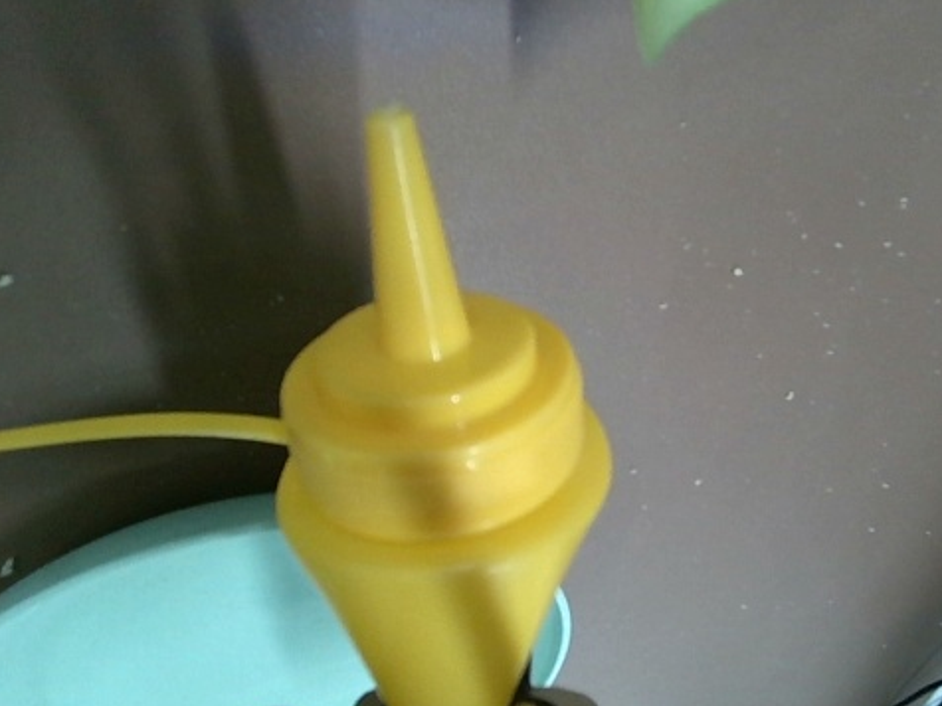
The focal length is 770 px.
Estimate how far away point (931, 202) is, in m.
0.24
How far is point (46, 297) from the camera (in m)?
0.16
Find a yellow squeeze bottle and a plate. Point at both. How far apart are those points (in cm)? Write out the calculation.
Yellow squeeze bottle: pixel (444, 485), depth ≈ 10.5 cm
Plate: pixel (185, 623), depth ≈ 23.2 cm
Difference across the image ≈ 11.3 cm
Depth difference = 23.2 − 10.5 = 12.7 cm
Straight-line distance = √(difference across the image² + depth difference²) = √(11.3² + 12.7²) = 17.0 cm
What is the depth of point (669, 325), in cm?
23.1
